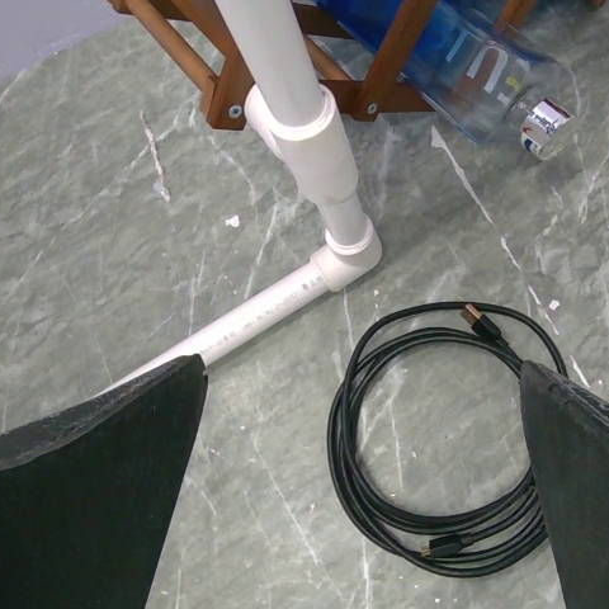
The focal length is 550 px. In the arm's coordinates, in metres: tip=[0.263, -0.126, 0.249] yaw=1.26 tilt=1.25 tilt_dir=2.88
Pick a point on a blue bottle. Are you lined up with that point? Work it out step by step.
Blue bottle: pixel (468, 64)
Where the gripper would land, going straight down: (423, 457)
Offset right in the picture: about 0.039 m
Offset up in the picture: about 0.229 m
Picture right, in the arm's axes = (cos(yaw), sin(yaw)) = (cos(1.26), sin(1.26)) = (0.306, 0.952)
Picture up, in the arm's axes = (-sin(yaw), cos(yaw)) = (-0.952, 0.306)
Move = offset right * picture right + offset up * picture up = 0.039 * (0.306, 0.952) + 0.229 * (-0.952, 0.306) = (-0.206, 0.107) m
Target = tip + move = (0.263, -0.126) + (-0.206, 0.107) = (0.057, -0.019) m
Distance to move = sqrt((-0.206)^2 + 0.107^2) = 0.232 m
Lined up (within 0.02 m)? 0.232 >= 0.02, so no
